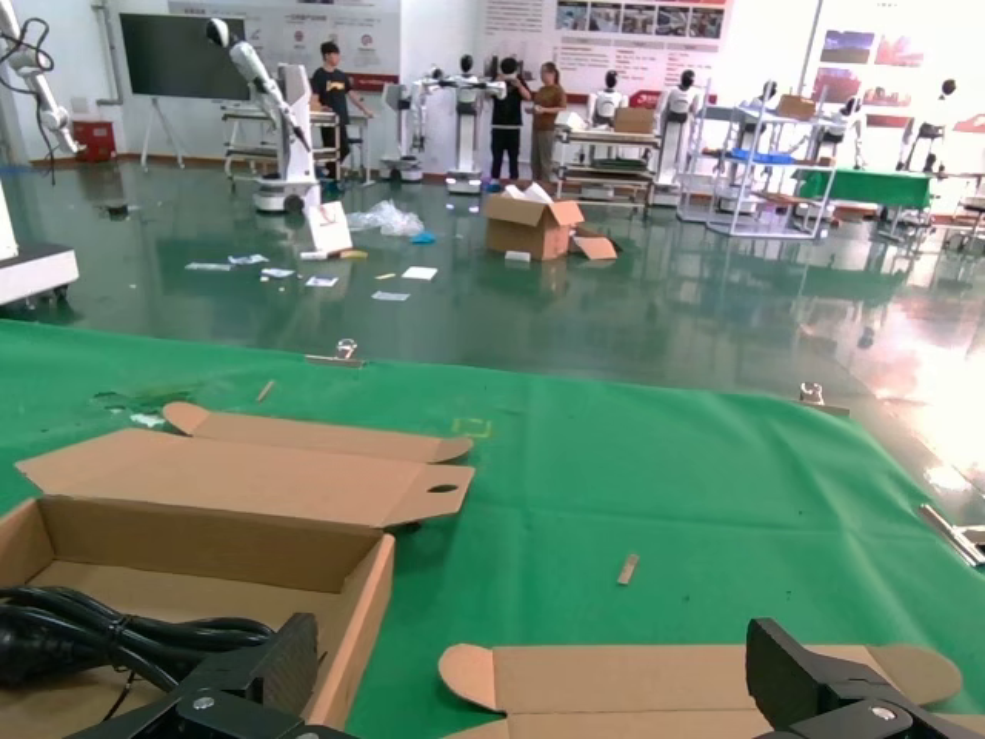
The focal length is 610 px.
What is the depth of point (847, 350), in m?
3.031
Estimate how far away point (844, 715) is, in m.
0.103
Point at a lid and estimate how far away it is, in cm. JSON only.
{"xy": [196, 422], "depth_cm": 59.5}
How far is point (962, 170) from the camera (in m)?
5.018
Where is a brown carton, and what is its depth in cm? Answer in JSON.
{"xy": [528, 227], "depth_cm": 415.1}
